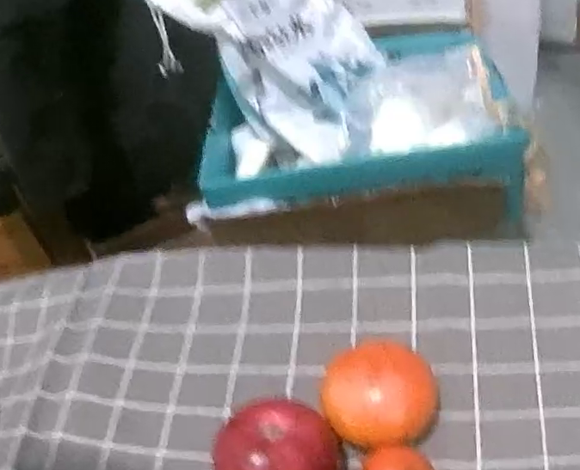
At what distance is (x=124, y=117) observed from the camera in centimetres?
73.3

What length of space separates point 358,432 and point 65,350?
251 millimetres

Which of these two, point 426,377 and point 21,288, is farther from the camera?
point 21,288

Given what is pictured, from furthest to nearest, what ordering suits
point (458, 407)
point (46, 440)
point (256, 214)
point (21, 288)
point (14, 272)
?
point (14, 272), point (256, 214), point (21, 288), point (46, 440), point (458, 407)

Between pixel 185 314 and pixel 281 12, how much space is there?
40.8cm

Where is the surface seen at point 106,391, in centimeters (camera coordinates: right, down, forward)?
(-13.7, 10.5, 35.9)

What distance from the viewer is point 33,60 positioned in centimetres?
58.6

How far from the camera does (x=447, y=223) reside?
1.905 ft

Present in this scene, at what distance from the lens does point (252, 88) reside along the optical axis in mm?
605

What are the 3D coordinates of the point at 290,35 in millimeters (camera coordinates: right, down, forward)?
(-10, -243, 615)

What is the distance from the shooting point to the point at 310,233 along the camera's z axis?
0.594 metres

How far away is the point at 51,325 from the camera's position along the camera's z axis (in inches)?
16.72

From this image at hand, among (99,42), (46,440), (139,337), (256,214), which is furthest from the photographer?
(99,42)

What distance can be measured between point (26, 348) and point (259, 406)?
0.882ft

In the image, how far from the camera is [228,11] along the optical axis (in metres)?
0.540

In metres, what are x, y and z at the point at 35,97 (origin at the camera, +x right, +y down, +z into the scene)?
(-0.332, -0.189, 0.616)

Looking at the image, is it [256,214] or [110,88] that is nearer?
[256,214]

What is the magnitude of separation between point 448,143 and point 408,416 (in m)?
0.332

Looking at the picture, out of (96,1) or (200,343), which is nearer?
(200,343)

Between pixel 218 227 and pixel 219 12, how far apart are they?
24.0cm

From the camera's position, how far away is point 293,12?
2.075ft

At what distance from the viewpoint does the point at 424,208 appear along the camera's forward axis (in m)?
0.567

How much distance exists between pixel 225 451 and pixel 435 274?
0.188m
